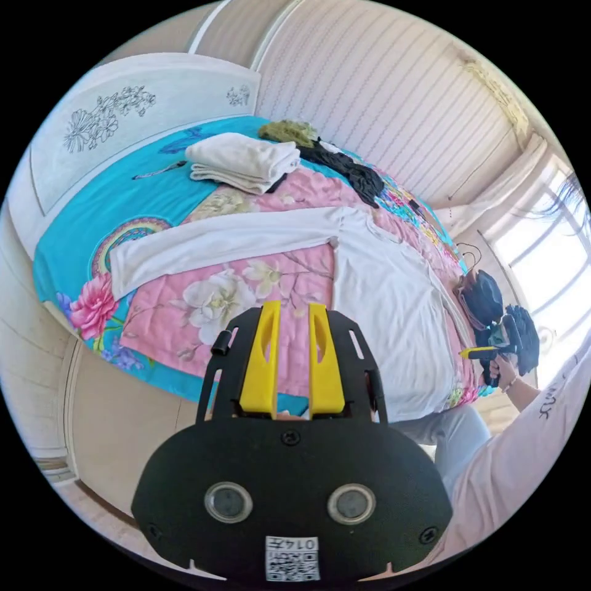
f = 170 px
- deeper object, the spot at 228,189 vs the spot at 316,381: the spot at 228,189
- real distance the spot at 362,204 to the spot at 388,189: 80 cm
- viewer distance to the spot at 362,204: 72 cm
